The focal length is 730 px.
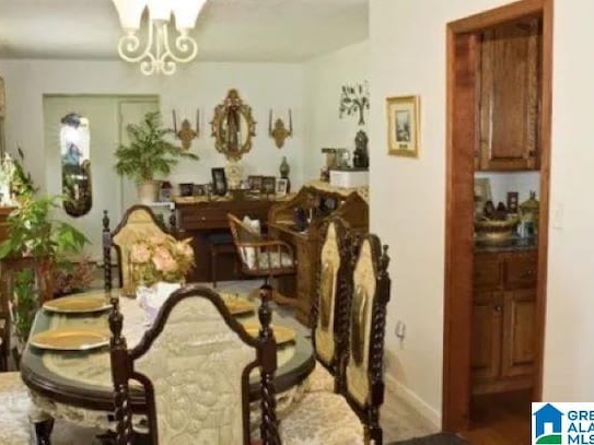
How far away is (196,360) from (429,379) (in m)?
2.17

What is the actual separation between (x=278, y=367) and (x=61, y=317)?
131 cm

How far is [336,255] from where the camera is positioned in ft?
11.1

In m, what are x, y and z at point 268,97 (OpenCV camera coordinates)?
(-0.34, -1.48, 8.68)

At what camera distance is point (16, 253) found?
5.35 meters

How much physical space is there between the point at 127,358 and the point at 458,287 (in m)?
2.18

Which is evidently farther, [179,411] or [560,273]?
[560,273]

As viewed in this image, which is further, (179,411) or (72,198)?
(72,198)

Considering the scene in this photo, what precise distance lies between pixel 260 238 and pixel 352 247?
339cm

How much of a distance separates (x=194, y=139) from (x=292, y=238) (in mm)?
2514

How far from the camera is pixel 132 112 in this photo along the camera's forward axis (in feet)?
28.2

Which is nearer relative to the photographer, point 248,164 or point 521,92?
point 521,92

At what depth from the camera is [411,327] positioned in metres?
4.27

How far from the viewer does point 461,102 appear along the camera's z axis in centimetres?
373

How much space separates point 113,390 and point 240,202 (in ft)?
18.2

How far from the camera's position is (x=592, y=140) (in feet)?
8.86

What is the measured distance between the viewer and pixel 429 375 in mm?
4090

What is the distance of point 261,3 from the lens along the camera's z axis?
15.0 feet

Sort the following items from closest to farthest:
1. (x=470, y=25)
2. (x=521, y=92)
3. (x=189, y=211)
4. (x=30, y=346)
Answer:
1. (x=30, y=346)
2. (x=470, y=25)
3. (x=521, y=92)
4. (x=189, y=211)

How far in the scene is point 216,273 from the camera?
25.6 feet

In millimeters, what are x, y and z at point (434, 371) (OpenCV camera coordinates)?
(759, 819, 4027)

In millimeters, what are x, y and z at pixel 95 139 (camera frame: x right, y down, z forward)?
(-2366, -977, 8574)

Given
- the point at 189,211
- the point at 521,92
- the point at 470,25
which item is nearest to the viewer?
the point at 470,25
